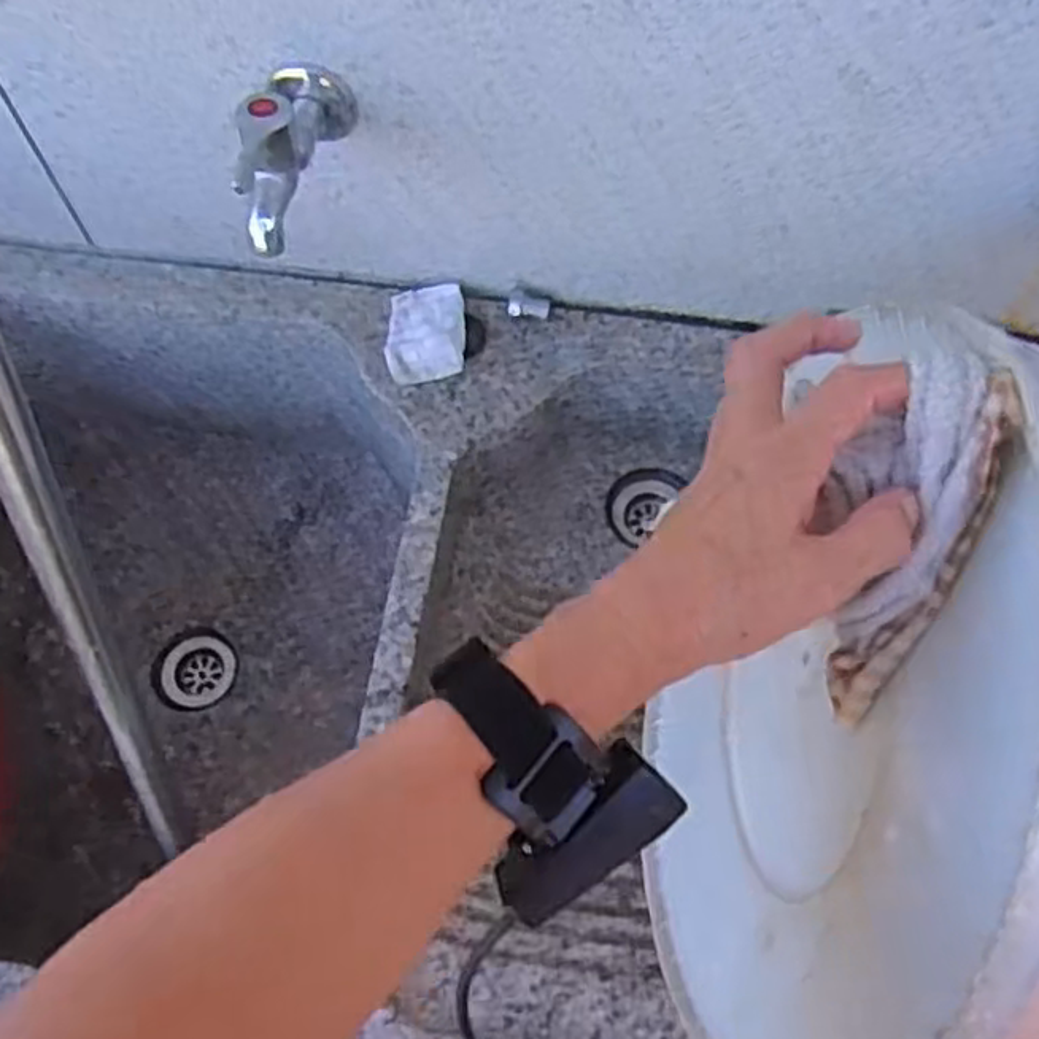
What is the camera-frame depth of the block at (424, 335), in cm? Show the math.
Opposite edges: (424, 287), (424, 384)
Physical size across the line of sight ≈ 6.8 cm
Apparent size = 384 − 287 = 97 px
Focal length ≈ 1000 px
Distance = focal length × physical size / apparent size = 1000 × 6.8 / 97 = 70.1 cm
